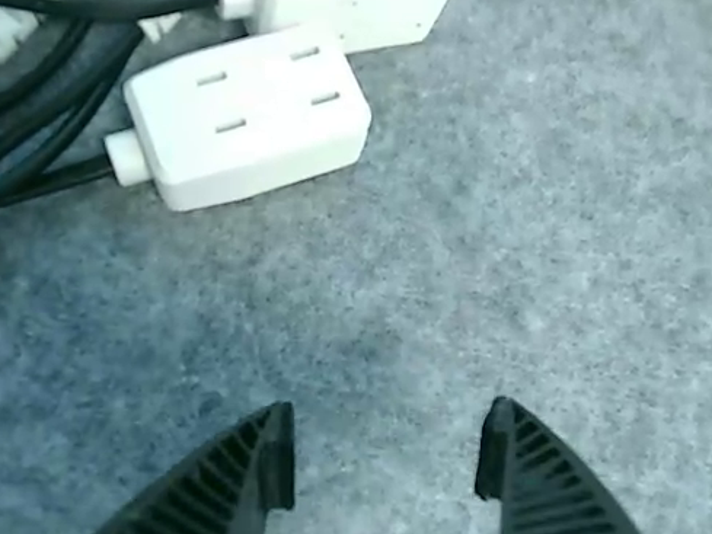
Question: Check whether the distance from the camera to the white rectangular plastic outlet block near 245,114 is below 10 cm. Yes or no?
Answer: no

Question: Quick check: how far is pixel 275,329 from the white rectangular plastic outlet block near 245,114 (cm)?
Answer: 4.8 cm

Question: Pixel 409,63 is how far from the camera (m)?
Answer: 0.179 m

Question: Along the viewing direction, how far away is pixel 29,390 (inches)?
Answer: 5.3 in

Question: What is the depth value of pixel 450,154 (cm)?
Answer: 17.4 cm

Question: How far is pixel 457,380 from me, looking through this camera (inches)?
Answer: 6.2 in

